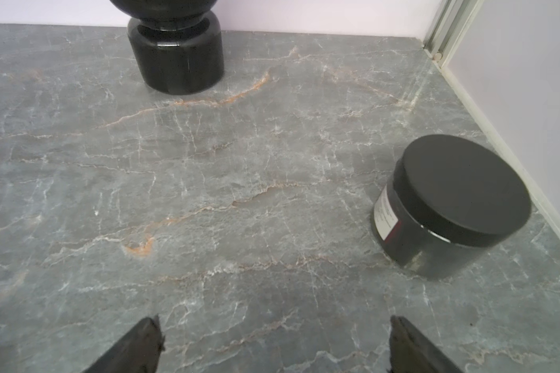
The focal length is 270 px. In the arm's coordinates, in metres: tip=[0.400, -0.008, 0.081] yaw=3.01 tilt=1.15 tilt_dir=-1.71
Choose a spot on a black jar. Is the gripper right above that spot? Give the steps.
Black jar: pixel (451, 203)
Where the gripper would land: (267, 366)
Offset right in the image ≈ 0.098 m
Offset up in the image ≈ 0.065 m
Image right, in the arm's axes = (cos(yaw), sin(yaw)) = (cos(3.01), sin(3.01)) = (-0.991, 0.131)
Image up, in the arm's axes = (-sin(yaw), cos(yaw)) = (-0.131, -0.991)
Move = offset right * image right + offset up * image up = 0.098 * (-0.991, 0.131) + 0.065 * (-0.131, -0.991) = (-0.106, -0.052) m
New position = tip + move = (0.400, -0.008) + (-0.106, -0.052) = (0.294, -0.060) m
Length of the move = sqrt((-0.106)^2 + (-0.052)^2) = 0.118 m
Lined up (within 0.02 m)? 0.118 >= 0.02, so no
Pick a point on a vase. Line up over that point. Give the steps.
Vase: pixel (172, 35)
Where the gripper would land: (267, 366)
Offset right in the image ≈ -0.092 m
Offset up in the image ≈ 0.232 m
Image right, in the arm's axes = (cos(yaw), sin(yaw)) = (cos(3.01), sin(3.01)) = (-0.991, 0.131)
Image up, in the arm's axes = (-sin(yaw), cos(yaw)) = (-0.131, -0.991)
Move = offset right * image right + offset up * image up = -0.092 * (-0.991, 0.131) + 0.232 * (-0.131, -0.991) = (0.061, -0.242) m
New position = tip + move = (0.400, -0.008) + (0.061, -0.242) = (0.461, -0.250) m
Length of the move = sqrt(0.061^2 + (-0.242)^2) = 0.250 m
Lined up before moving (within 0.02 m)? 0.250 >= 0.02, so no
